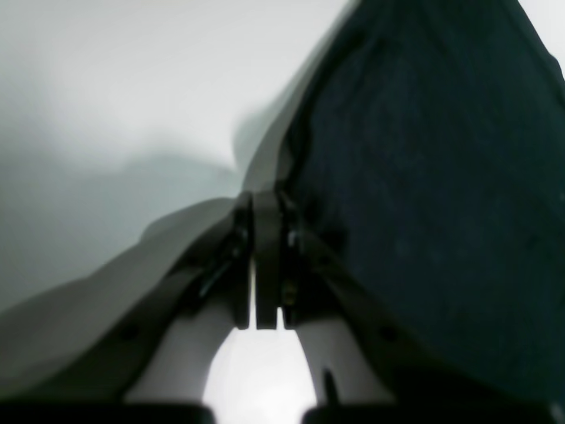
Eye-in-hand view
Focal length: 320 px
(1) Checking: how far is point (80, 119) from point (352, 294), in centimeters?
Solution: I'd say 10.4 cm.
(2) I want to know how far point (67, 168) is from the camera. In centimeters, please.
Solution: Approximately 10.2 cm.
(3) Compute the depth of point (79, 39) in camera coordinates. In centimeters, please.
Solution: 10.7 cm, roughly.
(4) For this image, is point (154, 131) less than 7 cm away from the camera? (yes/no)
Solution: no
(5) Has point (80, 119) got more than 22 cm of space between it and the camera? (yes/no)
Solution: no
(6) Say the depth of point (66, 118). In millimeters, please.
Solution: The camera is 103 mm from point (66, 118).
